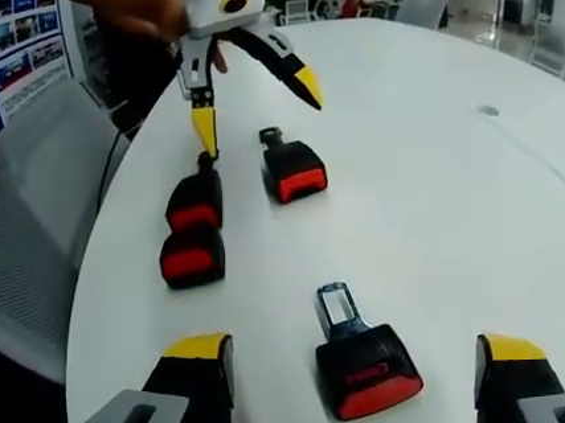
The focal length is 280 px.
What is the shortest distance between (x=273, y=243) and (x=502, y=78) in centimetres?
67.8

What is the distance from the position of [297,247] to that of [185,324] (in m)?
0.107

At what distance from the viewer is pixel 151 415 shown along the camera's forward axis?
55mm

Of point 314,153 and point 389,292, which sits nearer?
point 389,292

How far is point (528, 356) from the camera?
5.6cm

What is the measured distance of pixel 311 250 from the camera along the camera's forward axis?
0.711 ft

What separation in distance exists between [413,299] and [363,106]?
323mm

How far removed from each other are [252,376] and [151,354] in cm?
8.3

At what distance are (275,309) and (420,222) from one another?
0.448 ft

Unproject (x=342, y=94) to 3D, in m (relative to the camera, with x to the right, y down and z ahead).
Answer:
(0.096, -0.203, 0.446)

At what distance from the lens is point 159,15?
0.770 ft

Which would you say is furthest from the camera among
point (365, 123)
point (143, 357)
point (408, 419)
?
point (365, 123)

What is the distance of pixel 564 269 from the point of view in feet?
0.452

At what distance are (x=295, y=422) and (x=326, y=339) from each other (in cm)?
5.8

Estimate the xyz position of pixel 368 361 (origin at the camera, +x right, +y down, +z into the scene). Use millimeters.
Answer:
(40, 76, 121)

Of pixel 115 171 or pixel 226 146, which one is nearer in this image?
pixel 226 146

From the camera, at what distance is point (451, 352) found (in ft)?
0.432

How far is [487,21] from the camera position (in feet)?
9.969

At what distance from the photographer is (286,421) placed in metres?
0.128

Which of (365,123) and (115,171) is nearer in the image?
(365,123)

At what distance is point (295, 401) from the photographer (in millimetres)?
136

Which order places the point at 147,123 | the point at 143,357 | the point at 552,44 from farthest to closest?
the point at 552,44
the point at 147,123
the point at 143,357

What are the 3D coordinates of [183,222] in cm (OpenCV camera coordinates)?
(-8.8, 0.9, 23.7)
